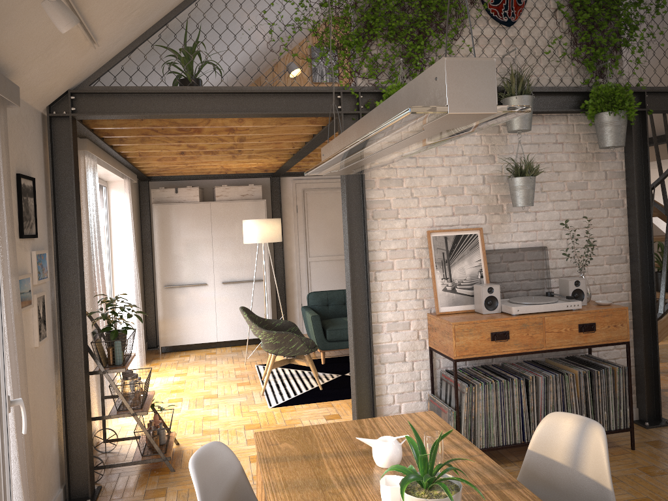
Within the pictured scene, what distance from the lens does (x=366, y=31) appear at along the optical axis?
3897 millimetres

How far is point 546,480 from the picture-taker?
2.29m

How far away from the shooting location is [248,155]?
6439 mm

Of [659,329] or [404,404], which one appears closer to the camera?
[404,404]

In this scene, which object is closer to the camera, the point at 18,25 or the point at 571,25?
the point at 18,25

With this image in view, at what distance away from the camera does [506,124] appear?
159 inches

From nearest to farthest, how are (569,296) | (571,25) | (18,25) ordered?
(18,25) < (569,296) < (571,25)

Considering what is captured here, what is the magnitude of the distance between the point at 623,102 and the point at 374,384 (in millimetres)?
2624

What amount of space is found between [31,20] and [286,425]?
3.46m

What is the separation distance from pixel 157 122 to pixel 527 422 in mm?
3260

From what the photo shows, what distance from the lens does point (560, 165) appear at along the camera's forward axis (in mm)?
4285

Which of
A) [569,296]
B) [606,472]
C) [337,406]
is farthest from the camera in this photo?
[337,406]

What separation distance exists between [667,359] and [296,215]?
505cm

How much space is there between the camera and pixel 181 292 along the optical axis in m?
7.74

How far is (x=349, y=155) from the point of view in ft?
5.92

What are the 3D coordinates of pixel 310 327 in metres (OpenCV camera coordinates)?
(-0.27, 1.18, 6.77)

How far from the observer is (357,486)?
6.18 feet

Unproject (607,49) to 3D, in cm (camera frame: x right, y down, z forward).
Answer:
(204, -132, 432)

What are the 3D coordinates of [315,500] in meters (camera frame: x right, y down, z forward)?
(-0.06, 0.86, 1.80)

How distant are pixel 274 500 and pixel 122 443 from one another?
3121mm

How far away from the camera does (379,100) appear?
3.96 meters

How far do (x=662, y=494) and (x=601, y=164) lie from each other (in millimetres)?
2275

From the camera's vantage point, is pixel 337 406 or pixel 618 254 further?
pixel 337 406
